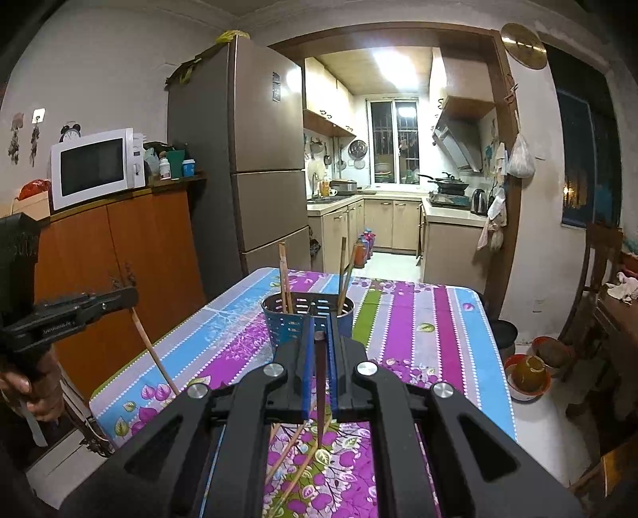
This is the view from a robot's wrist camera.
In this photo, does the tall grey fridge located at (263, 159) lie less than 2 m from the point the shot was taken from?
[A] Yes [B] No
A
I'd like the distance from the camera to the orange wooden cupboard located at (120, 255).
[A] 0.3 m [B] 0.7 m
B
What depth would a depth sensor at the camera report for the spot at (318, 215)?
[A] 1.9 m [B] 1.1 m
A
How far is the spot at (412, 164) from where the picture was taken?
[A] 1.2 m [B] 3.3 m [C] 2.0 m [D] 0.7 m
B
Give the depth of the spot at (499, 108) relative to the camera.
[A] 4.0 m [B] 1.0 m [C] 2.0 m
B
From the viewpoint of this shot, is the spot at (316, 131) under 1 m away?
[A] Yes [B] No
B
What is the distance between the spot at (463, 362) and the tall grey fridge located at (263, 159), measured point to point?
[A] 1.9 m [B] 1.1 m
B
